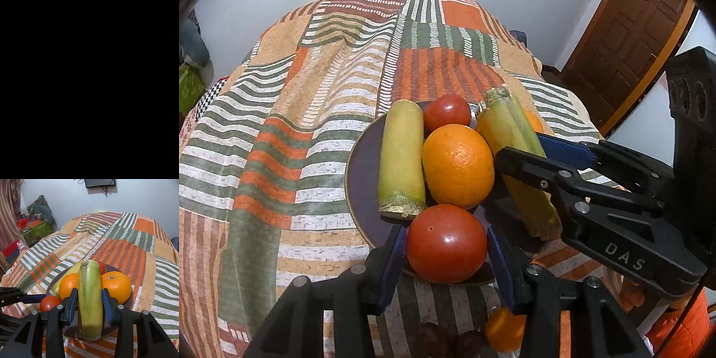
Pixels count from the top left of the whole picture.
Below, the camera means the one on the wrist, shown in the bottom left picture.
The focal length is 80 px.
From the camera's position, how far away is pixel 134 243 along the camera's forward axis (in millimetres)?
283

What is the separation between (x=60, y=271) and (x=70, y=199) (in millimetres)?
1326

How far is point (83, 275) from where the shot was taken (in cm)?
11.4

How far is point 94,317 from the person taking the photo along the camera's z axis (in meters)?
0.092

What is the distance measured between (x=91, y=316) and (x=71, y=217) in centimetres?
148.2

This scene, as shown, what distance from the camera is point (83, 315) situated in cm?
9.4

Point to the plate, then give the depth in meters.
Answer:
(131, 296), 0.143 meters

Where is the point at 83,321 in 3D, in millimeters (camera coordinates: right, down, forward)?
(-7, 65, 91)

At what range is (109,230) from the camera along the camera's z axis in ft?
1.148

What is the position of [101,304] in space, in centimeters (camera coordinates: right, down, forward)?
(1.5, 4.6, 10.4)

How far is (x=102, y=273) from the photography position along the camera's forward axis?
0.591 feet

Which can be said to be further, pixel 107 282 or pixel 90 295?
pixel 107 282

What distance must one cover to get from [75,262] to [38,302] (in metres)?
0.157

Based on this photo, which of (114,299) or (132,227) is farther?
(132,227)

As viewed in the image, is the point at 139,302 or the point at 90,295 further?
the point at 139,302

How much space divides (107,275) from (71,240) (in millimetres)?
264

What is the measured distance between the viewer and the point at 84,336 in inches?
3.32

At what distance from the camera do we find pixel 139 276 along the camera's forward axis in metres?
0.182
